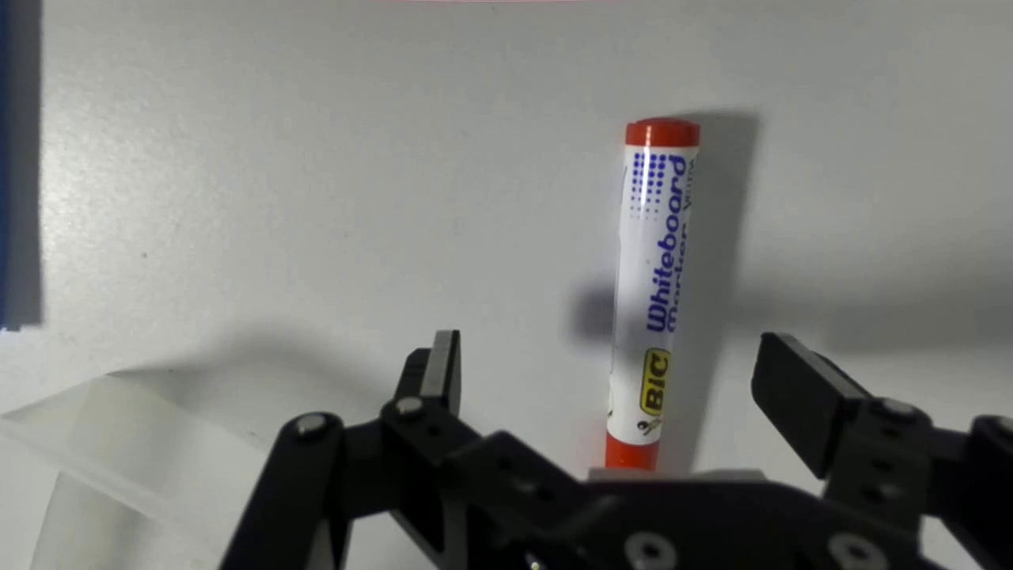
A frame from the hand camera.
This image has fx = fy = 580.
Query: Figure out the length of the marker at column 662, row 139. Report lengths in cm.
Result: 11.1 cm
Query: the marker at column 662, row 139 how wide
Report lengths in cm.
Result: 1.9 cm
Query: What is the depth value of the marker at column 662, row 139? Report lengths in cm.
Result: 15.9 cm
